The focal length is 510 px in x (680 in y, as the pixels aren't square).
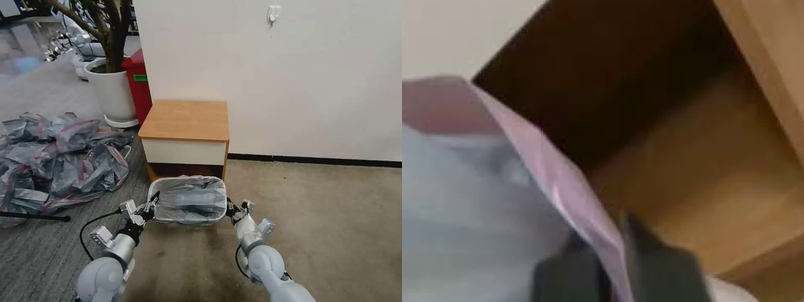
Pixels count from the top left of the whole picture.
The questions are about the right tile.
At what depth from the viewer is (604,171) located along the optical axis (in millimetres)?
595

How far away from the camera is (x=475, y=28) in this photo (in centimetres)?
32.0

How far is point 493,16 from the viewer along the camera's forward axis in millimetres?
316

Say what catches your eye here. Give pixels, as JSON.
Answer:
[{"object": "bag", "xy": [559, 180]}]

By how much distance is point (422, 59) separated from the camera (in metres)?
0.334
